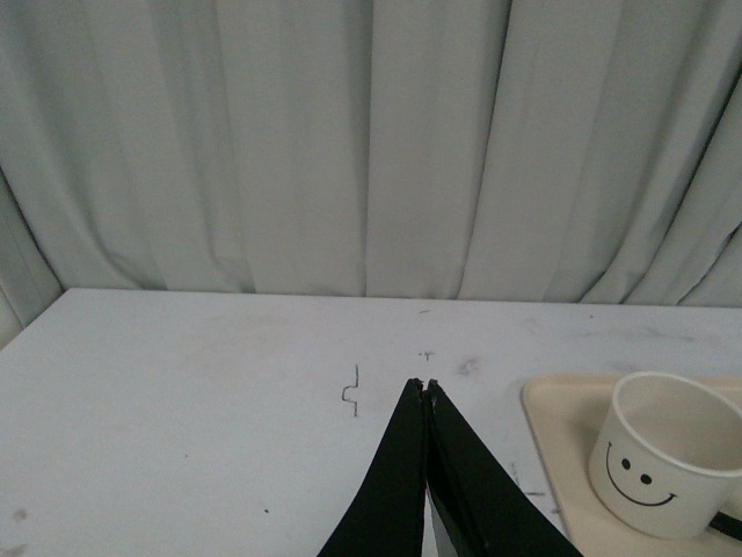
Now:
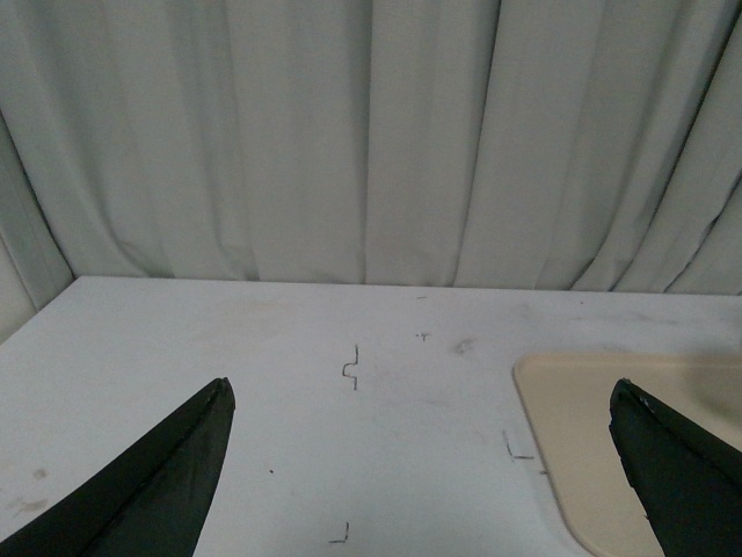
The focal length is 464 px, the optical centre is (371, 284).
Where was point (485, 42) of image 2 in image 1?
[494, 46]
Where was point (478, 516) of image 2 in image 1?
out of view
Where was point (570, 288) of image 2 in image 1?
[579, 301]
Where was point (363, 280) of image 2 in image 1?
[364, 292]
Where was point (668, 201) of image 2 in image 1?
[685, 212]
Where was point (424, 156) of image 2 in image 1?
[428, 166]
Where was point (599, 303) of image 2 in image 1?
[610, 317]
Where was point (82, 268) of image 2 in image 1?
[71, 280]
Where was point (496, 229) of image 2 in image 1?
[503, 241]
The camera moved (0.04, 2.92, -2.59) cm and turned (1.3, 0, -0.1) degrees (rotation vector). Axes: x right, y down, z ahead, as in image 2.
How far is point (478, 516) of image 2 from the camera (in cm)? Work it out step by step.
In image 1: out of view, so can't triangulate
Depth by eye ≈ 34.1 cm
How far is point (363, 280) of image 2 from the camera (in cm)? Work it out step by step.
In image 1: (364, 292)
Lens distortion: small
Without the rotation = (364, 292) rotated by (-1.3, 0, 0.1) degrees = (364, 303)
Disparity in y = 303 - 280 = 23 px
Pixels from centre = 303 - 284 = 19 px
Depth = (focal length · move down - pixels from centre · move ahead) / disparity = (464 · 2.92 - 19 · (-2.59)) / 23 = (1354.88 - (-49.21)) / 23 = 1404.09 / 23 = 61.0 cm
